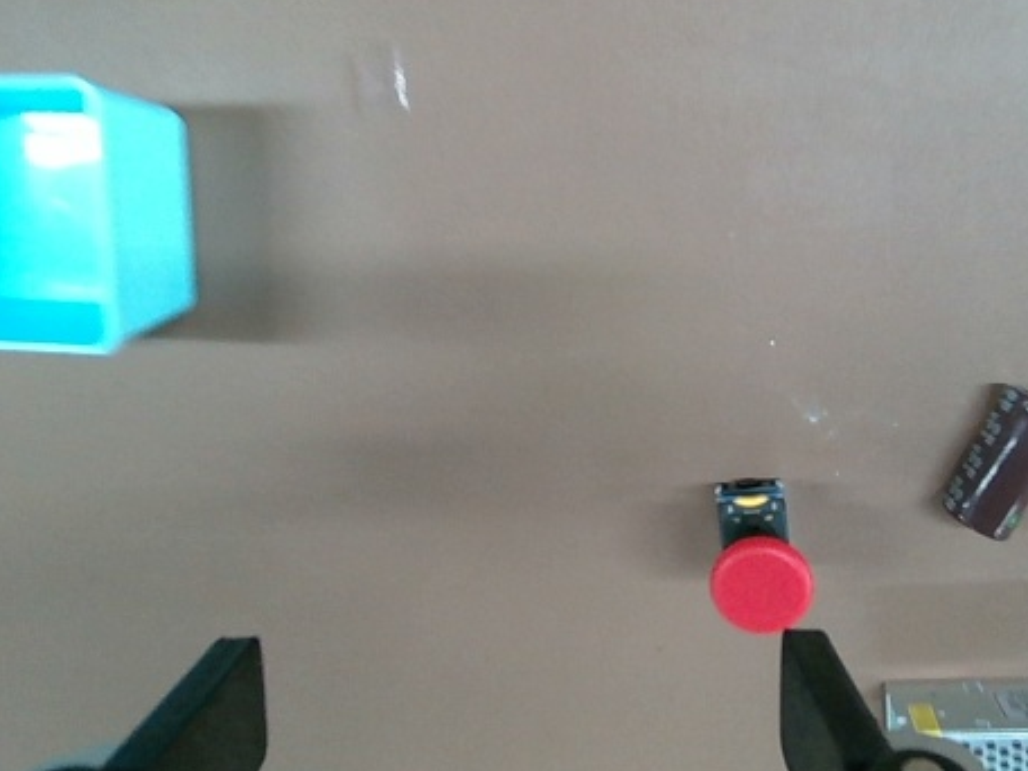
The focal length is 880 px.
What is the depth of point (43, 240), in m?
0.42
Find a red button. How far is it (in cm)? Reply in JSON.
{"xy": [763, 582], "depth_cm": 32.7}
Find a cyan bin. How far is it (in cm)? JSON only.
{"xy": [21, 201], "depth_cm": 41.7}
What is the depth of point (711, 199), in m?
0.38
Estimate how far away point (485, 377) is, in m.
0.40
